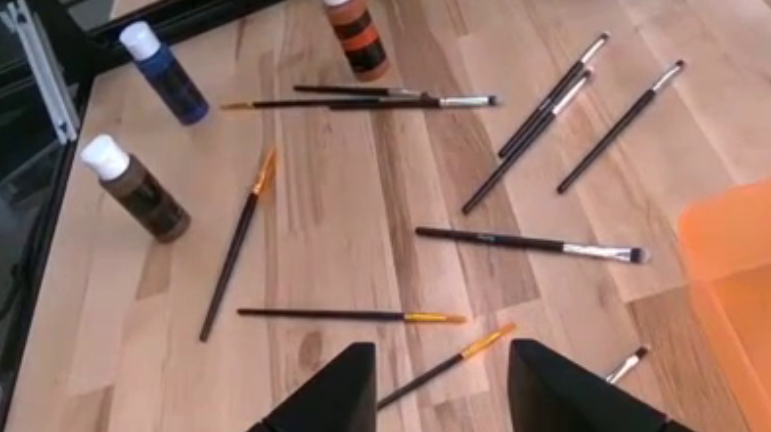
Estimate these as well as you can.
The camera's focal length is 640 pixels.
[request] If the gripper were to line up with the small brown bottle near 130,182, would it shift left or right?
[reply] left
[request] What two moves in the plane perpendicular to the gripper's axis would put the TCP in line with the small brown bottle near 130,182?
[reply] 0.205 metres left; 0.059 metres down.
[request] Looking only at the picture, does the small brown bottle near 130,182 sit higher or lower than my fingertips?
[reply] Higher.
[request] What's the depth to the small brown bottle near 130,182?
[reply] Around 0.468 metres.
